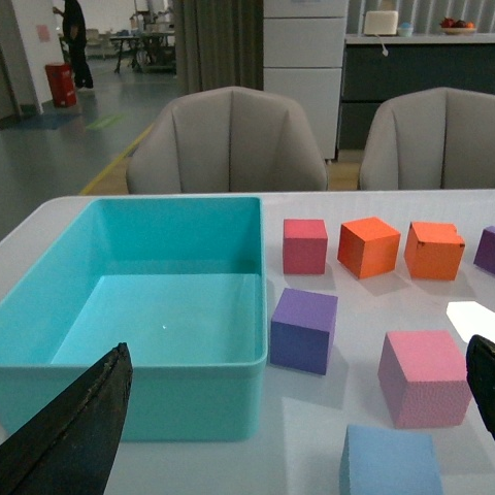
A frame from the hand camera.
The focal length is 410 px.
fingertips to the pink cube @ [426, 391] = 0.29 metres
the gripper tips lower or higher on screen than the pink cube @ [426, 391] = higher
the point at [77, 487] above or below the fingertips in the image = below
